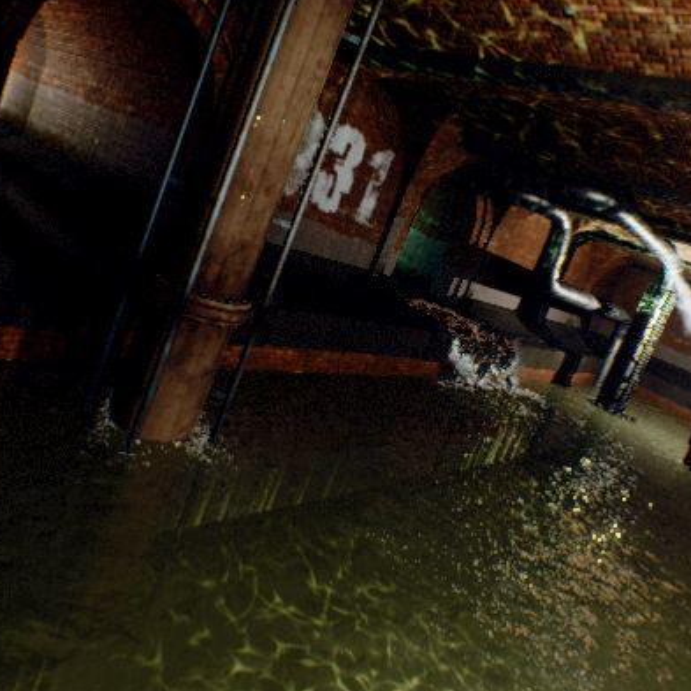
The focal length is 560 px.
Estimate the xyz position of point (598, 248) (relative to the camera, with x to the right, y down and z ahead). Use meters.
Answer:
(11.02, -4.34, 24.24)

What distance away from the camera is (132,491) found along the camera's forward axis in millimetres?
6521

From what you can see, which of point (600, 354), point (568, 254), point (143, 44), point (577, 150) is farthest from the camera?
point (600, 354)

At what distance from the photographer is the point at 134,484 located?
6495 mm

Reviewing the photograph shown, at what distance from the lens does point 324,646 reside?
10496 millimetres

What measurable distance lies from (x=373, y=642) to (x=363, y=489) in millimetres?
3770

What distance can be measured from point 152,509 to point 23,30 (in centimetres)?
647

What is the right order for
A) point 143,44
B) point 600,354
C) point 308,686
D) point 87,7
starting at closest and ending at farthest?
1. point 308,686
2. point 143,44
3. point 87,7
4. point 600,354

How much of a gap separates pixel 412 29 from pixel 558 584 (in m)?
14.4

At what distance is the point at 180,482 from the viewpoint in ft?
32.0

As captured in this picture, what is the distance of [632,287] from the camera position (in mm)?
28669

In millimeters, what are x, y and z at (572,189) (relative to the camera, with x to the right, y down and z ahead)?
(5338, -3740, 12912)

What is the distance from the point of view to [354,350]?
1148 cm

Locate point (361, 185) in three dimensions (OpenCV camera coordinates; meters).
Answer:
(0.38, -3.82, 12.85)

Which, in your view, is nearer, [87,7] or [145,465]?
[145,465]

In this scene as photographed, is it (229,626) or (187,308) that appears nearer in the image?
(187,308)

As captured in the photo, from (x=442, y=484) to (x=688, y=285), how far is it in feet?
59.8

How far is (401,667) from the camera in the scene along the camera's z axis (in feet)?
36.1

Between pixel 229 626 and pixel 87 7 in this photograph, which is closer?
pixel 229 626

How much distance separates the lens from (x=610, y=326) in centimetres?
2926

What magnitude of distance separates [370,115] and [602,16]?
738cm

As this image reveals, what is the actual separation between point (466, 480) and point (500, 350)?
14.4 feet

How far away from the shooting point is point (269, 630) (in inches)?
398
